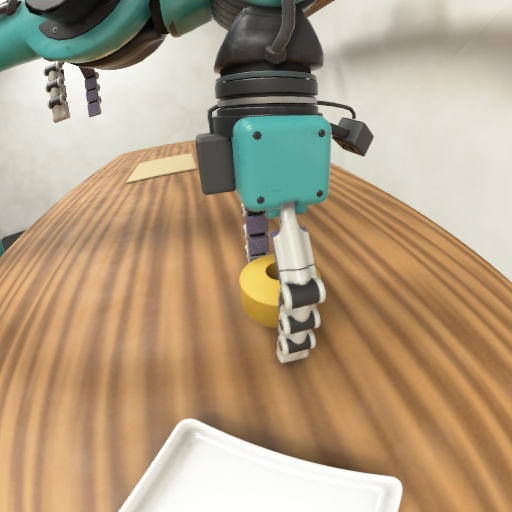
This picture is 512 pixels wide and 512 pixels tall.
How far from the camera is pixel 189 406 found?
15.5cm

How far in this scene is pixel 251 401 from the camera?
0.159 m

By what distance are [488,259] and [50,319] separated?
1.189 m

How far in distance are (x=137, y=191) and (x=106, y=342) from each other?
0.485 meters

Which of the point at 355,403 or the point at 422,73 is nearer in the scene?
the point at 355,403

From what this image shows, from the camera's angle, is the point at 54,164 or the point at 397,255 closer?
the point at 397,255

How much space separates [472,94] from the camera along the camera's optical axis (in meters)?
0.530

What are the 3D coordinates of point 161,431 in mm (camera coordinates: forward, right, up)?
(137, -66, -122)

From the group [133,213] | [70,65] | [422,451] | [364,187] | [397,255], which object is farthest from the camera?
[70,65]

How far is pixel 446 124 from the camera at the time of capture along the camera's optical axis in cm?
70.7

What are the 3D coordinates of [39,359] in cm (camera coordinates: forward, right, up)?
(17.4, -22.2, -10.6)

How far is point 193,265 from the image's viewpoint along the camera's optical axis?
0.302m

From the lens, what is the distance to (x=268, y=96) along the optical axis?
111mm

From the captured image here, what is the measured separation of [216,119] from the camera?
0.423ft

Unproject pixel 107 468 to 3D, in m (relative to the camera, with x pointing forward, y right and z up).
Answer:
(0.106, -0.101, -0.145)

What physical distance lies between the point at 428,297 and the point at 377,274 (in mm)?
67

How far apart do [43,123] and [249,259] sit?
3810 millimetres

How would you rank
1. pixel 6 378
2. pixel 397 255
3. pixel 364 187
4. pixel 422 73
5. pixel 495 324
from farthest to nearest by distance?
pixel 422 73 > pixel 364 187 > pixel 397 255 > pixel 495 324 > pixel 6 378

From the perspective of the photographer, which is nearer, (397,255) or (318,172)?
(318,172)

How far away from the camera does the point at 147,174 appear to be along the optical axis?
70.0 cm

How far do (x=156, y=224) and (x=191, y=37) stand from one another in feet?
10.317

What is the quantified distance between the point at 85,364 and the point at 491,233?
111.7cm

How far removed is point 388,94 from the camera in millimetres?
971
